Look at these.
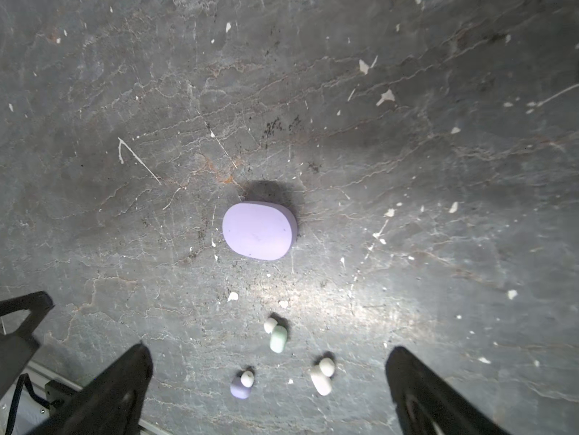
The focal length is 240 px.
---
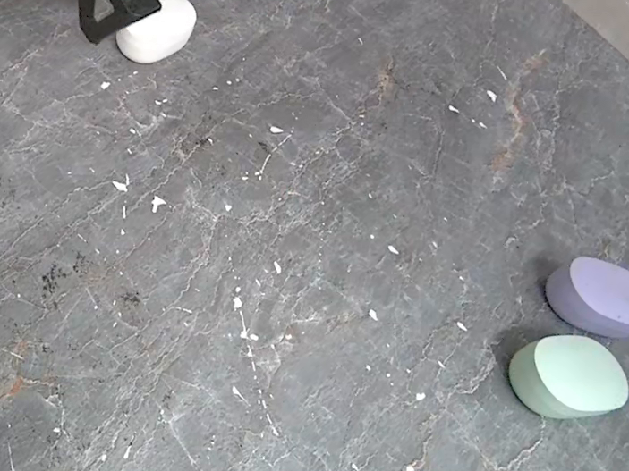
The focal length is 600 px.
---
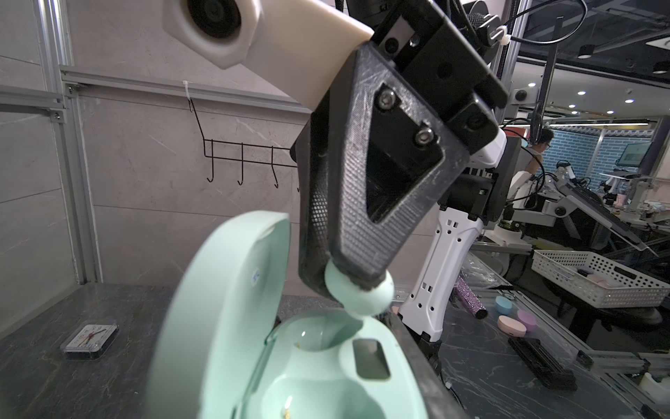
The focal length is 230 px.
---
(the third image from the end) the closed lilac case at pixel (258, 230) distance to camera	18.5 cm
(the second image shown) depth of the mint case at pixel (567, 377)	40.9 cm
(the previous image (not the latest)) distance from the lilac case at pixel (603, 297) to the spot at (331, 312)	17.4 cm
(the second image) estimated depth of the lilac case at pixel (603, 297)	45.6 cm
